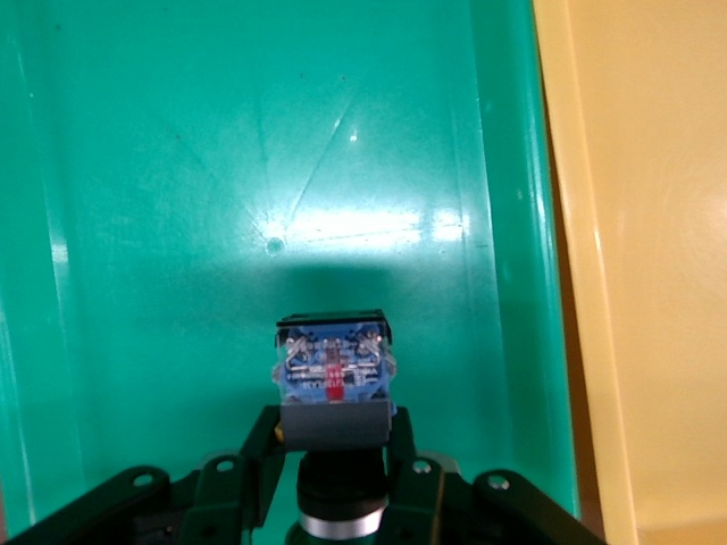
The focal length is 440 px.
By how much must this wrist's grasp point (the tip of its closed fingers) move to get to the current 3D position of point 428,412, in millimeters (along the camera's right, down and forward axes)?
(42, 8, 52)

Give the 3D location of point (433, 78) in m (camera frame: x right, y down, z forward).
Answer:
(0.032, -0.094, 0.209)

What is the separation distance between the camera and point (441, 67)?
20.9cm

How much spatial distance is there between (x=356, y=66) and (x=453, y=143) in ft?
0.194

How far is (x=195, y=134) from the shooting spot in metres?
0.207

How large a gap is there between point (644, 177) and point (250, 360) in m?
0.212

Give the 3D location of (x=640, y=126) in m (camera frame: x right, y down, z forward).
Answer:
(0.134, -0.072, 0.213)

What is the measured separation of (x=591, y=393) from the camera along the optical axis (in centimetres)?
19.0

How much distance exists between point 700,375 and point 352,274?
0.182 metres

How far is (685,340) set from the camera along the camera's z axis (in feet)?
0.715

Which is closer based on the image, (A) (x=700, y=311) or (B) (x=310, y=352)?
(B) (x=310, y=352)

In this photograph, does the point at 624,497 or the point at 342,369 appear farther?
the point at 624,497

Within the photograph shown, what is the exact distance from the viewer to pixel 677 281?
217 millimetres

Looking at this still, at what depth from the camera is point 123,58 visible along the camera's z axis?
0.205 m

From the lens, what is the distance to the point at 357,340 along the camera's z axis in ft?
0.445

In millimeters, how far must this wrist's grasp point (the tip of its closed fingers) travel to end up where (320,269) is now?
79

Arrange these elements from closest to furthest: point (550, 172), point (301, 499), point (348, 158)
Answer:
point (301, 499), point (550, 172), point (348, 158)

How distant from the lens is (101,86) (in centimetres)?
20.5

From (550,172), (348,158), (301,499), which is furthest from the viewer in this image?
(348,158)

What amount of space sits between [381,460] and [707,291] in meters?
0.189

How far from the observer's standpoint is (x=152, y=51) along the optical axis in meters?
0.205

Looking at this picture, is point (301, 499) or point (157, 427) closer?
point (301, 499)

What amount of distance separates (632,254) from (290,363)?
0.584 feet

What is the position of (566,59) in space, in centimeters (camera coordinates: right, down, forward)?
(8.4, -9.0, 18.3)

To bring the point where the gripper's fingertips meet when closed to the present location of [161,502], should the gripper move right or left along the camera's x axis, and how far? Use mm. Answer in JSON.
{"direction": "left", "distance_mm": 39}

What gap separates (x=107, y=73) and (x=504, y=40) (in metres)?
0.184

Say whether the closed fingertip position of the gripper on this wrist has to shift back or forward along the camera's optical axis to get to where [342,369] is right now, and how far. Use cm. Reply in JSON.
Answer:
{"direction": "back", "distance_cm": 3.0}
